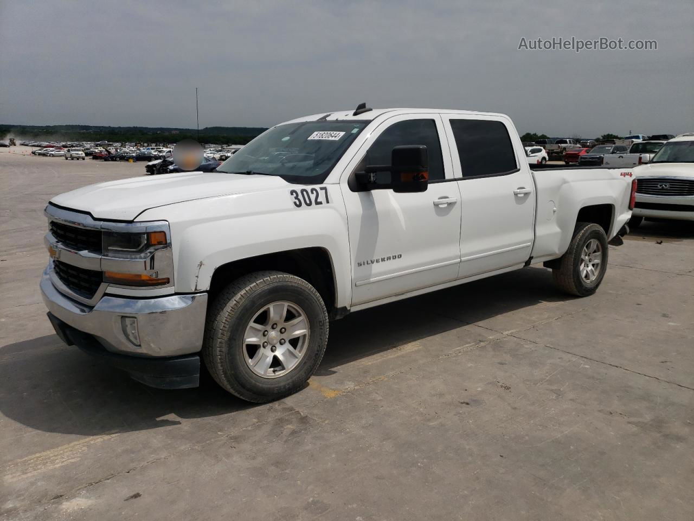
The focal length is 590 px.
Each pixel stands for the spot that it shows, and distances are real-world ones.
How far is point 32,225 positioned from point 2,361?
8.41m

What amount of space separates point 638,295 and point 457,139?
320 cm

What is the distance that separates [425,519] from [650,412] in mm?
1961

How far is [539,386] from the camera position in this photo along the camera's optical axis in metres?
4.24

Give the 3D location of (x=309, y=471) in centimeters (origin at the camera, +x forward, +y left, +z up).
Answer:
(316, 20, -113)

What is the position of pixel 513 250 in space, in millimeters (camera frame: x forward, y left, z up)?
(5566, -1570, 95)

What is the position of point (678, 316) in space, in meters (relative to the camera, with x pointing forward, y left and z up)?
(5.93, -3.33, -0.56)

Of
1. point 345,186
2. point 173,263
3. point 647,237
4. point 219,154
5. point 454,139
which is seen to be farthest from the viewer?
point 219,154

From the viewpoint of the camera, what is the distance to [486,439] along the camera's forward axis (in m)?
3.48

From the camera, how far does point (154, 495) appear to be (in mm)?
2953

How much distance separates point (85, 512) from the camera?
111 inches

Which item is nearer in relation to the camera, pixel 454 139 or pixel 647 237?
pixel 454 139

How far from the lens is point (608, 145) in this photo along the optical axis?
3472 cm

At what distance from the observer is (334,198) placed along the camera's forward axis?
416 cm

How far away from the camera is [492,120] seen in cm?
560

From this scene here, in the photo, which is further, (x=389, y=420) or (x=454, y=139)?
(x=454, y=139)

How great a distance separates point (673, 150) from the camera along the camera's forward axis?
1266cm

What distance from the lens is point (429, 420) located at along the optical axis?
12.2 ft

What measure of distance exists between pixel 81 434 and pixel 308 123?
300cm

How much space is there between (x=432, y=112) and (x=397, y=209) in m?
1.05

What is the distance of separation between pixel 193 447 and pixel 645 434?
2692 millimetres

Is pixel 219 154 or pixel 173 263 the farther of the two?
pixel 219 154

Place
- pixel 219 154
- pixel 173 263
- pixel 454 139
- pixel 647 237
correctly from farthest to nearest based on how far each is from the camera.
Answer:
pixel 219 154 > pixel 647 237 > pixel 454 139 > pixel 173 263
